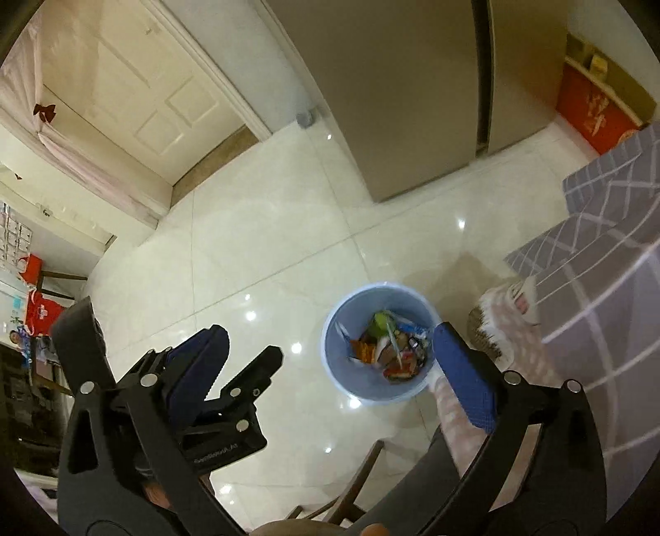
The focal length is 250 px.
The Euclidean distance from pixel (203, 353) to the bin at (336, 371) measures 465mm.
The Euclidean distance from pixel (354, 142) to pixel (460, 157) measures 419mm.
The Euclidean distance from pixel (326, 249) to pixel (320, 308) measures 207mm.
